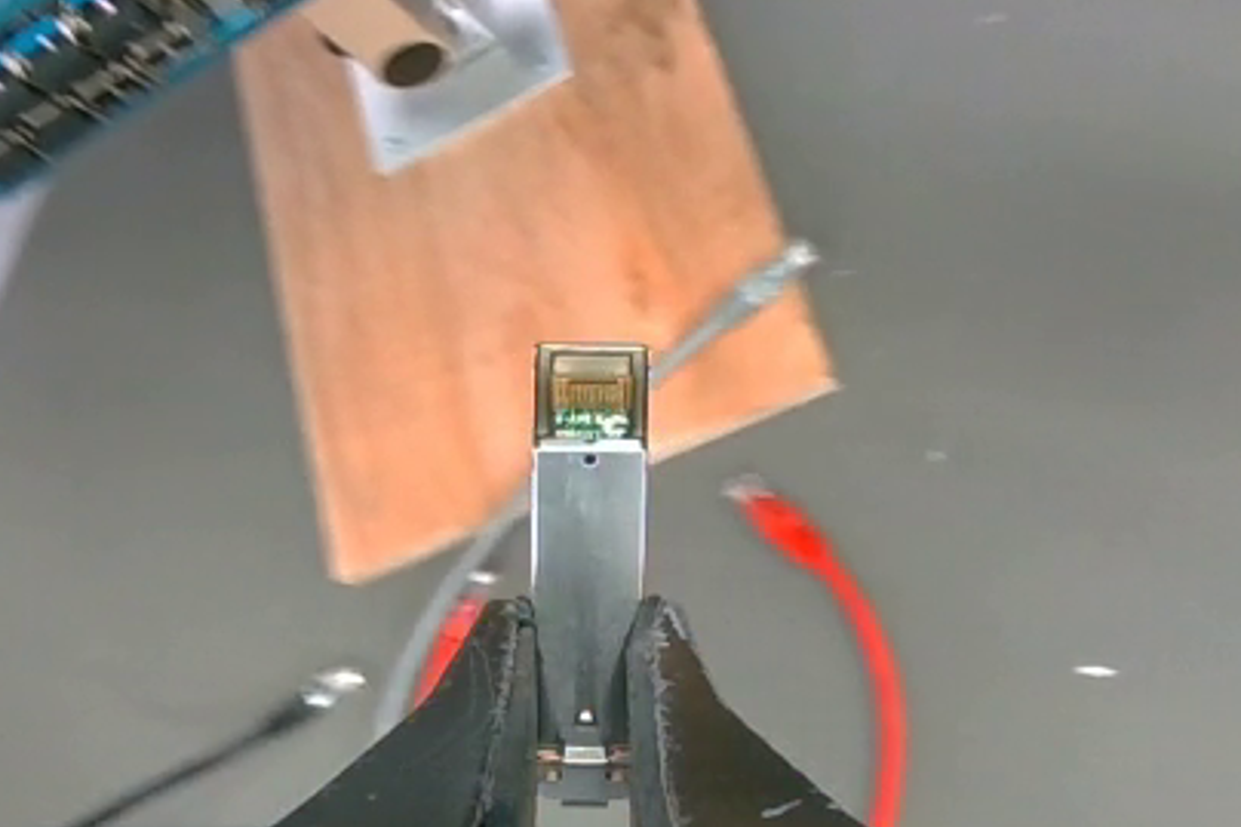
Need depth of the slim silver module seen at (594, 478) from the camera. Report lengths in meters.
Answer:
That's 0.139 meters.
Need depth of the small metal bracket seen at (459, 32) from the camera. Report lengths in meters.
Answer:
That's 0.519 meters.
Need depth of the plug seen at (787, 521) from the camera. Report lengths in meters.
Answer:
That's 0.437 meters.
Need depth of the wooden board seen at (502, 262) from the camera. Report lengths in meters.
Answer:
That's 0.505 meters.
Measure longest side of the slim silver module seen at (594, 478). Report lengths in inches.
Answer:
It's about 2.1 inches long.
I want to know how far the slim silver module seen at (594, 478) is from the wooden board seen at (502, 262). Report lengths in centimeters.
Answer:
roughly 37.9 centimeters
